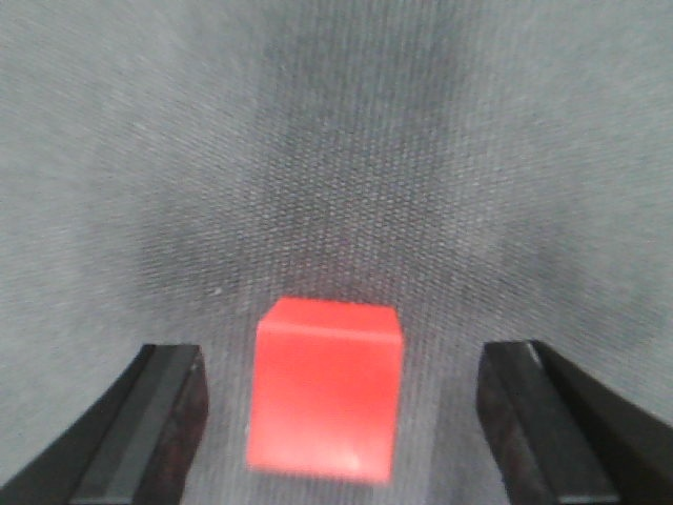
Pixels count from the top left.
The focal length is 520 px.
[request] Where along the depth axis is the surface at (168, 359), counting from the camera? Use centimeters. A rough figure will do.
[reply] 10 cm
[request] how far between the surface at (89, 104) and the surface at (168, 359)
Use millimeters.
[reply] 85 mm
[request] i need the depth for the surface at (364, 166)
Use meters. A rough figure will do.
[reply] 0.15 m
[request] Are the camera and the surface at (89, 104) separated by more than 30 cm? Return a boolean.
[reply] False
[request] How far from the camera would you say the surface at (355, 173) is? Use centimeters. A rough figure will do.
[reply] 15 cm
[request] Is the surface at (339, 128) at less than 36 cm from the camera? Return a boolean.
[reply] True
